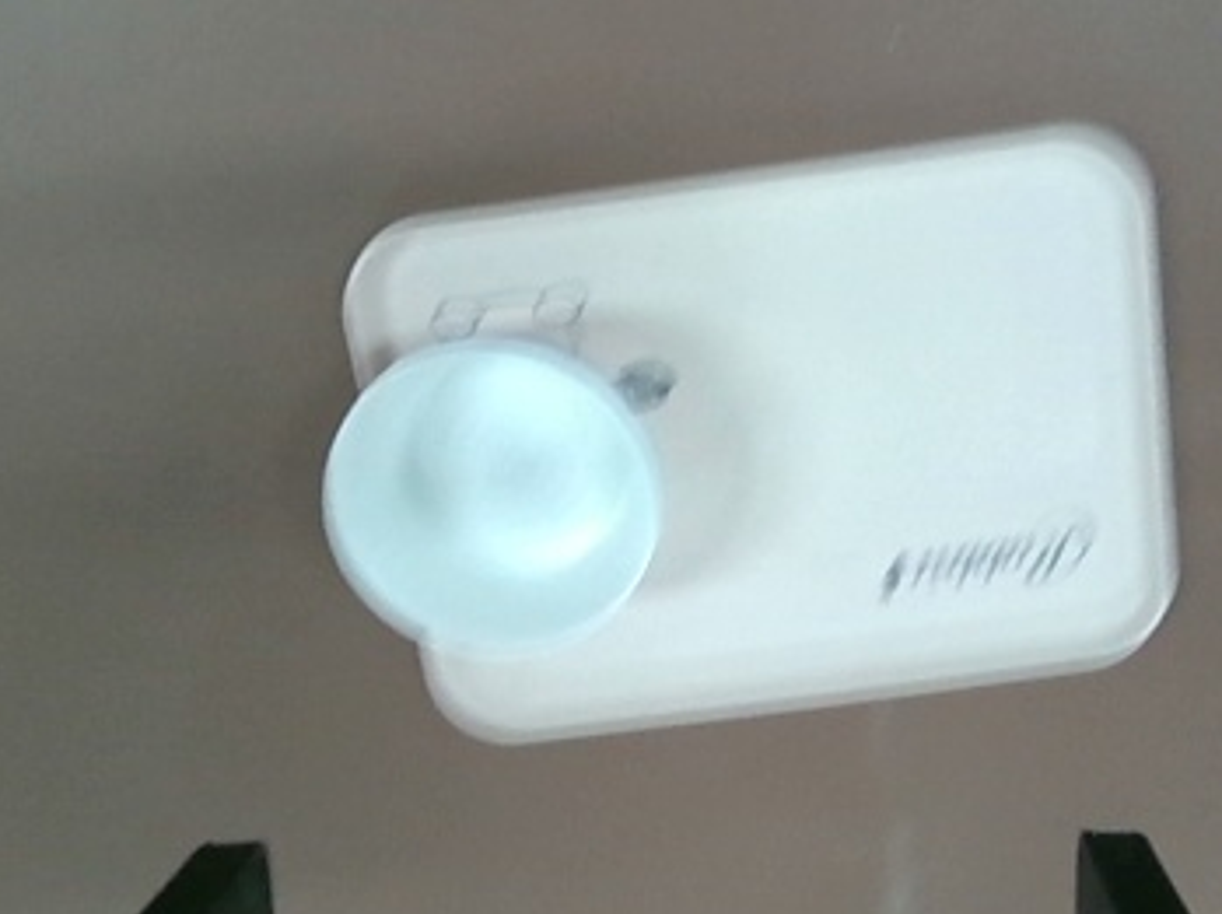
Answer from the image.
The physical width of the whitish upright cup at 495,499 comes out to 12.0 centimetres.
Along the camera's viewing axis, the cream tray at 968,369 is 53.4 centimetres out.
